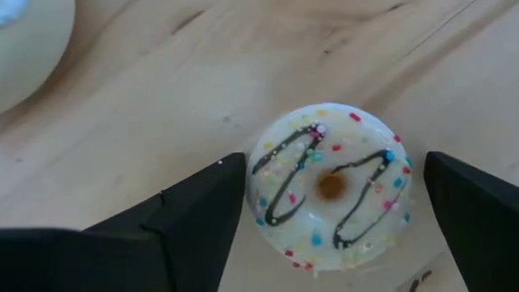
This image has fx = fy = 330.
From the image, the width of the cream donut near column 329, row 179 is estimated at 5 cm.
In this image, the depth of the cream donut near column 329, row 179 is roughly 9 cm.
